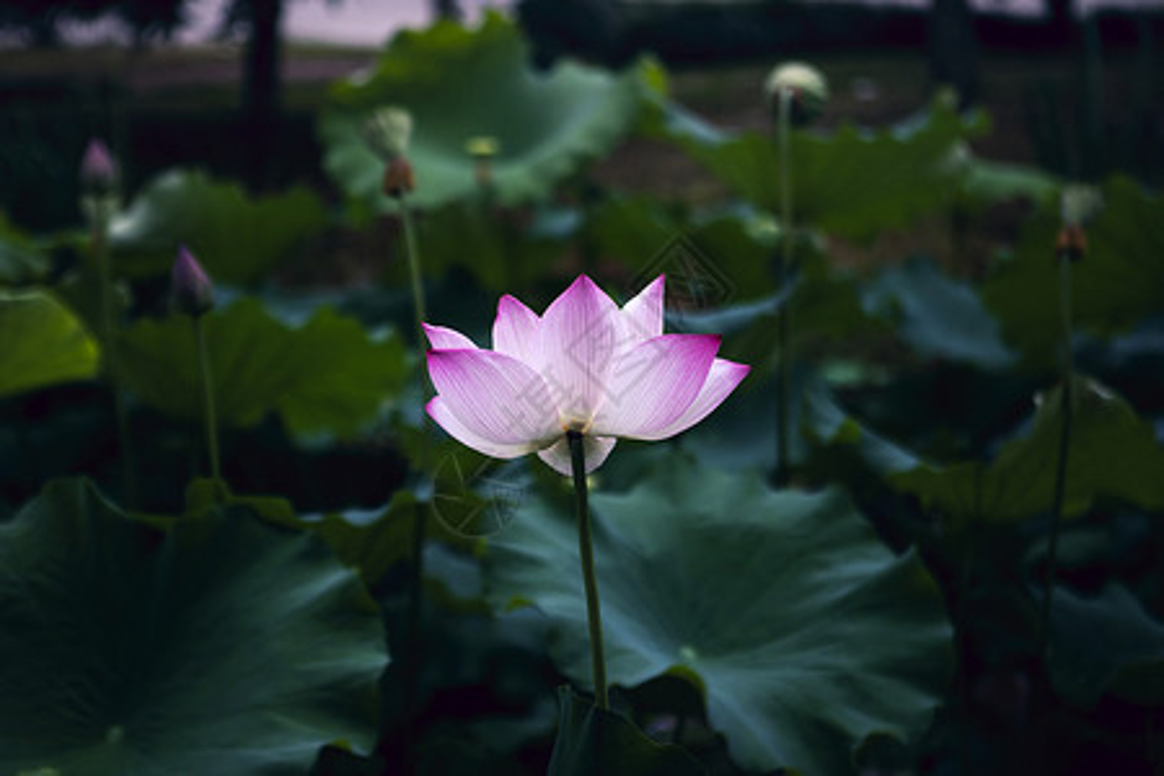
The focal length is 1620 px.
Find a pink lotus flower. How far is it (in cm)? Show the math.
Position in the image: (575, 376)
Endpoints: (433, 384), (746, 366)
Apparent size = sqrt((746 - 433)**2 + (384 - 366)**2) = 314 px
Real size ~ 19.1 cm
Depth = focal length * real size / apparent size = 1620 * 19.1 / 314 = 98.5 cm
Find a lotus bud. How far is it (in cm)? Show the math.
Position in the image: (99, 184)
Endpoints: (97, 140), (102, 228)
Apparent size = sqrt((102 - 97)**2 + (228 - 140)**2) = 88 px
Real size ~ 8.8 cm
Depth = focal length * real size / apparent size = 1620 * 8.8 / 88 = 162.0 cm
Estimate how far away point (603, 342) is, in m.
0.987
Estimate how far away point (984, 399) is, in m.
2.340
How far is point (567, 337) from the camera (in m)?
0.987
